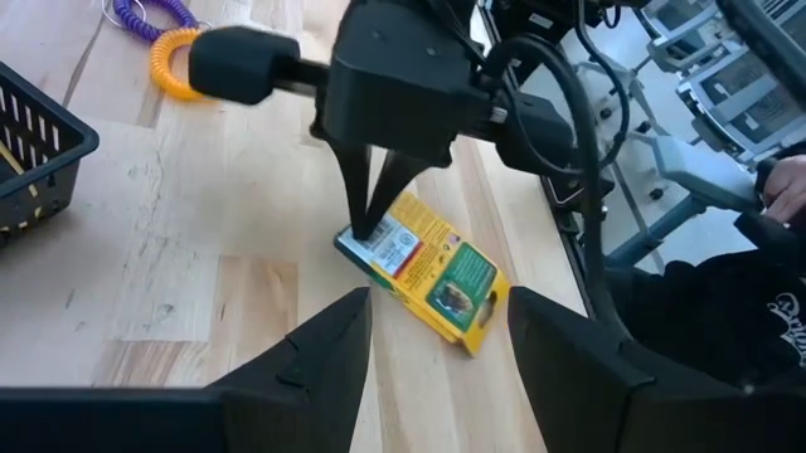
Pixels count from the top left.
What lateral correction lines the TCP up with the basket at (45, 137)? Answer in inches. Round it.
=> Approximately 7 inches left.
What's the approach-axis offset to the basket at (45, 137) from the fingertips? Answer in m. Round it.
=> 0.08 meters ahead.
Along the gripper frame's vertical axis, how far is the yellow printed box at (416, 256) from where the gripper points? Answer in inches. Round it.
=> You'd move 2 inches down.
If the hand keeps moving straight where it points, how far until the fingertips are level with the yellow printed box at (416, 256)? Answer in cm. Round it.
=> Around 15 centimeters to go.
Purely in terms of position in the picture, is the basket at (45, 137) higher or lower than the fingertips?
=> The basket at (45, 137) is higher in the picture.
